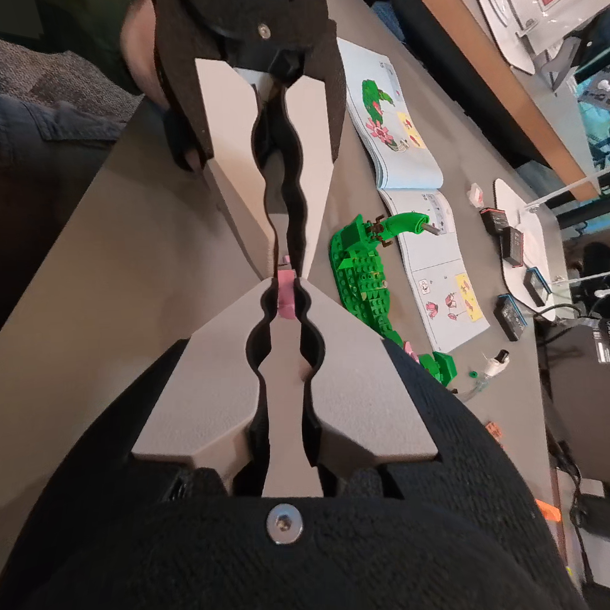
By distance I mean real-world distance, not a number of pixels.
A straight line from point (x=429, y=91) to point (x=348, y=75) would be 197 mm long.
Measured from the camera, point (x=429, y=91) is 494 mm away.
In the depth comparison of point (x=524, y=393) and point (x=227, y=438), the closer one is point (x=227, y=438).
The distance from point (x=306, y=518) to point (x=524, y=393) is 488 mm.
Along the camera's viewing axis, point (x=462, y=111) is 589 mm out.
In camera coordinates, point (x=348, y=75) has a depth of 368 mm.
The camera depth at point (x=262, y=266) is 151 mm.
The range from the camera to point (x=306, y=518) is 51 mm.
